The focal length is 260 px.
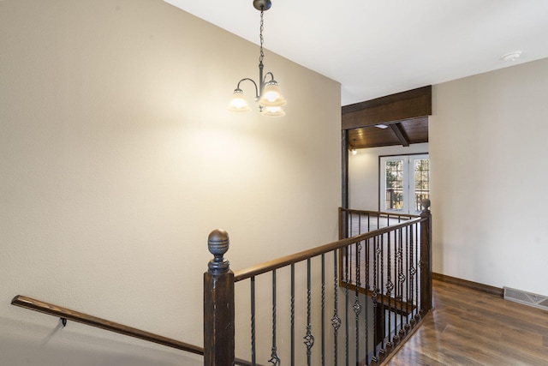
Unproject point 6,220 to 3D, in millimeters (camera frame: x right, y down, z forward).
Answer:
(-1398, 197, 1375)

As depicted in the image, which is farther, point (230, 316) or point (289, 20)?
point (289, 20)

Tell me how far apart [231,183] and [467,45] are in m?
2.60

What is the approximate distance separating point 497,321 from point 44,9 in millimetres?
4149

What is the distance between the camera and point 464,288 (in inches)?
125

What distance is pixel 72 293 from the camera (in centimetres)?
156

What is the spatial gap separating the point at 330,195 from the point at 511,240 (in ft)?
6.63

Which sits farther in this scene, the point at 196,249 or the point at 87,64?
the point at 196,249

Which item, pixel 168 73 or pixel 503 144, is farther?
pixel 503 144

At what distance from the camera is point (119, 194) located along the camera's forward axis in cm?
174

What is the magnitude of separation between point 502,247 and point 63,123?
421cm

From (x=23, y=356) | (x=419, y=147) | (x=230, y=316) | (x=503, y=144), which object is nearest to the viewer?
(x=230, y=316)

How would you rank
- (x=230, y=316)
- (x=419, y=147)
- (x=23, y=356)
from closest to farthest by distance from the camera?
(x=230, y=316) < (x=23, y=356) < (x=419, y=147)

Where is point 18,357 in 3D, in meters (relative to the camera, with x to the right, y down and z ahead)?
(-1.34, 0.92, 1.38)

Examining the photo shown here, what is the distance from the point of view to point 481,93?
10.2ft

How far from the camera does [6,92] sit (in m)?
1.38

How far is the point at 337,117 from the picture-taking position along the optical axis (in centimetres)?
345

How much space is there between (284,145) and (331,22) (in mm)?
1156

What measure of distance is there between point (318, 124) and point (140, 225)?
2.23 meters

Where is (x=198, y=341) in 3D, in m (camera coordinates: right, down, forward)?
(-0.61, 1.27, 2.10)

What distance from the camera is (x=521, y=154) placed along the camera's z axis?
2.85m

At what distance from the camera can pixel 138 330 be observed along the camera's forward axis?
1.68 metres

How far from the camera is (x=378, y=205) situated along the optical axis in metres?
8.09
